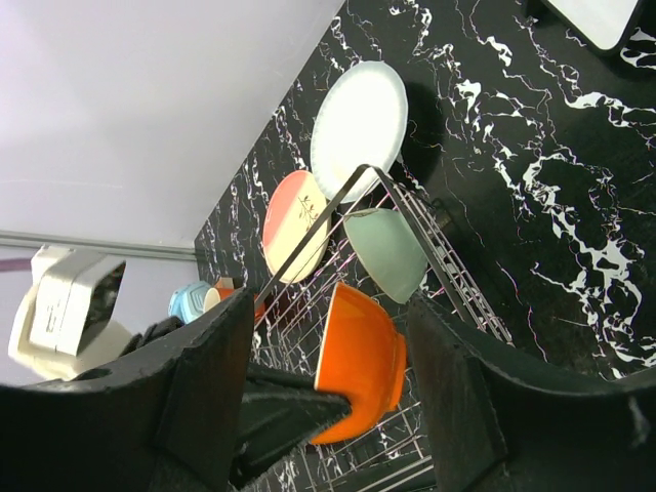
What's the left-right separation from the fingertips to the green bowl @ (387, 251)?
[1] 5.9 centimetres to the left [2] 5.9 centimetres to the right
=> [2] 5.9 centimetres to the right
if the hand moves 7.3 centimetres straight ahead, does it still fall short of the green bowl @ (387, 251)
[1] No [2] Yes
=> [2] Yes
